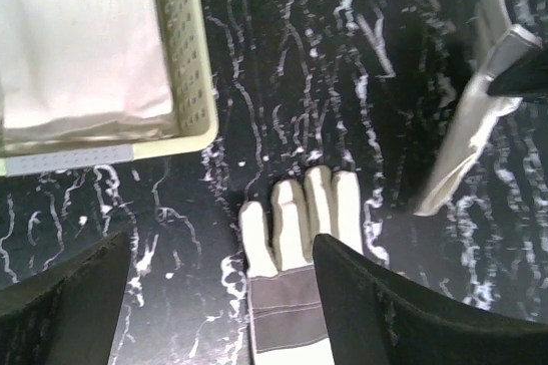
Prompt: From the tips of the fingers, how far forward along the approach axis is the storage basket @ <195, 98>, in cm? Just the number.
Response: 17.3

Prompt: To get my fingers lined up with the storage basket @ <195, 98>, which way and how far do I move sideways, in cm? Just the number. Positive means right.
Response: -2.2

